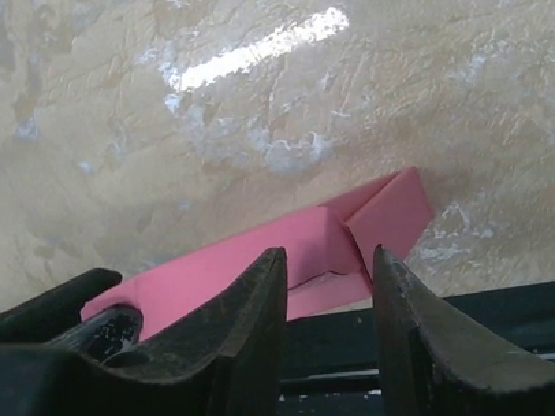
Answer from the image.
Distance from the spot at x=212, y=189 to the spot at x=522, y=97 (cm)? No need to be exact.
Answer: About 15 centimetres, straight-line.
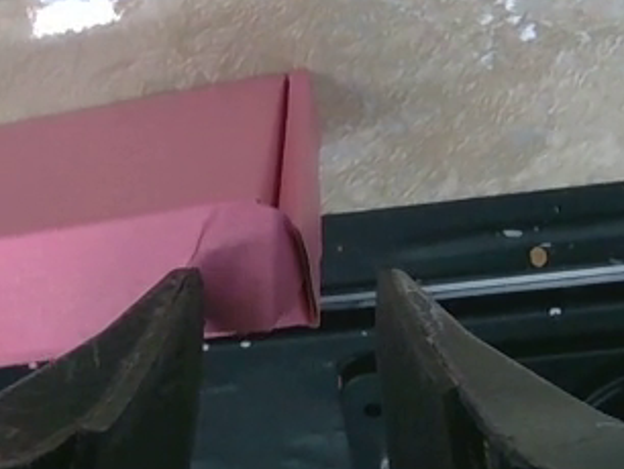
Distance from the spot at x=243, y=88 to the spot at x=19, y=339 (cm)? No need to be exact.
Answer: About 9 centimetres, straight-line.
